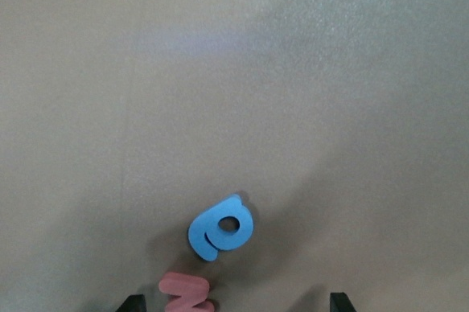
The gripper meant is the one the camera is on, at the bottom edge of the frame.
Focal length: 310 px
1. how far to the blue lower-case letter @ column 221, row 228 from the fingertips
3.9 cm
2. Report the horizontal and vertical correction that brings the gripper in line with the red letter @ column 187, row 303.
2.6 cm to the left; 0.1 cm down
